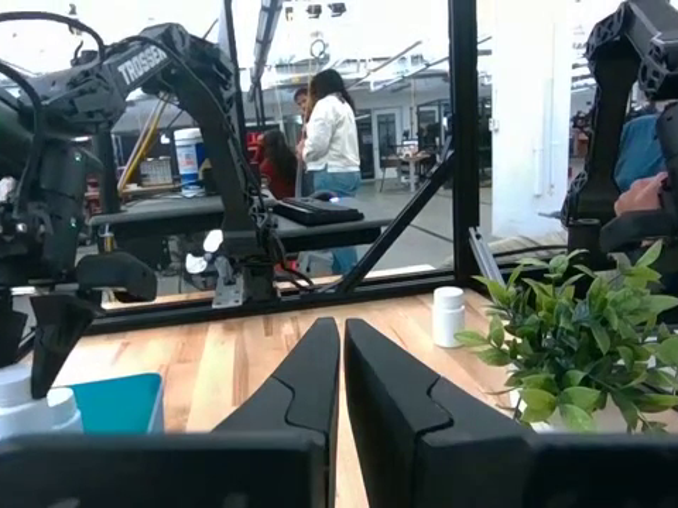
[request] Distance from the surface at column 572, row 72 to the surface at column 194, row 294?
a: 3416 millimeters
b: 10539 millimeters
c: 6000 millimeters
[reply] a
[request] The surface at column 134, row 405 is how far from the camera?
a: 741 millimeters
b: 244 millimeters
c: 425 millimeters
[reply] c
[request] Identify whichever of the surface at column 572, row 72 and the surface at column 68, row 367 lies farther from the camera.
a: the surface at column 68, row 367
b: the surface at column 572, row 72
[reply] b
[request] What is the distance between the camera and the surface at column 194, row 294?
a: 191 millimeters
b: 312 millimeters
c: 833 millimeters
d: 510 millimeters
[reply] c
[request] Is the surface at column 442, row 407 in excess of 30 millimeters from the lens?
a: Yes
b: No
[reply] a
[request] camera to the surface at column 6, row 85 distance pls
a: 647 millimeters
b: 327 millimeters
[reply] b
[request] How far away from the viewer does the surface at column 561, row 343 sit?
a: 740 millimeters
b: 371 millimeters
[reply] b
